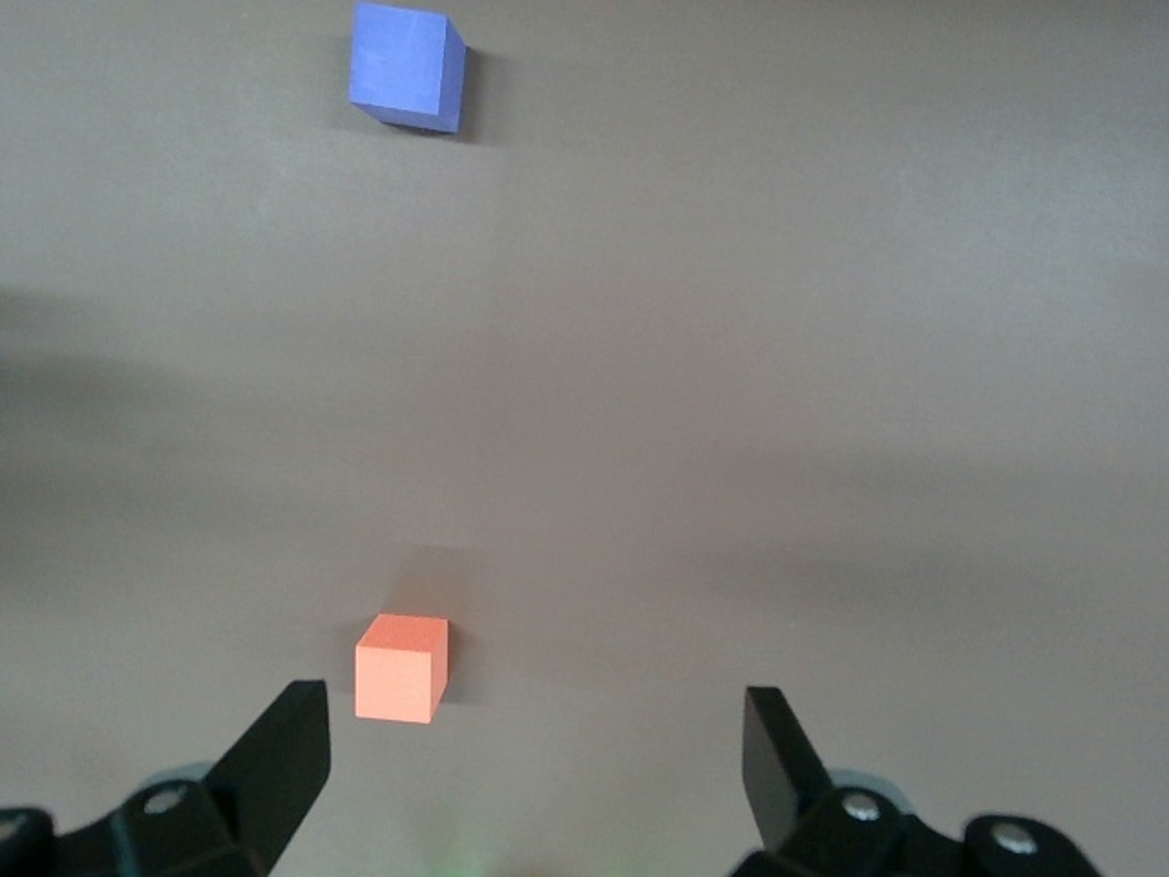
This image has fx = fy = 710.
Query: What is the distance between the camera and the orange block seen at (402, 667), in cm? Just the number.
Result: 54.9
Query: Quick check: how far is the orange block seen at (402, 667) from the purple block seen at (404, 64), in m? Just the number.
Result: 0.430
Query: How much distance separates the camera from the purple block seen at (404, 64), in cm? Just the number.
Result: 44.9
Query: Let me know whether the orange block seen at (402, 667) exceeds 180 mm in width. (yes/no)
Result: no
